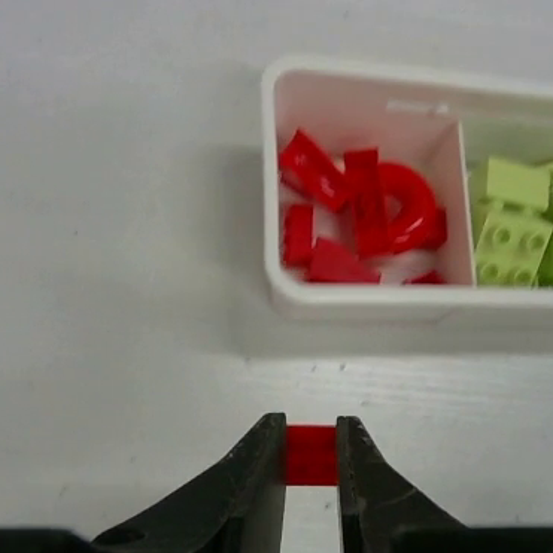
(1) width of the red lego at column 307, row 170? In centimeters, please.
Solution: Around 1.9 centimeters across.
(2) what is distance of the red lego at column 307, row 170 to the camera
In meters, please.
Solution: Close to 0.245 meters.
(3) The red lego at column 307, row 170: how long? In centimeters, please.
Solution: About 3.4 centimeters.
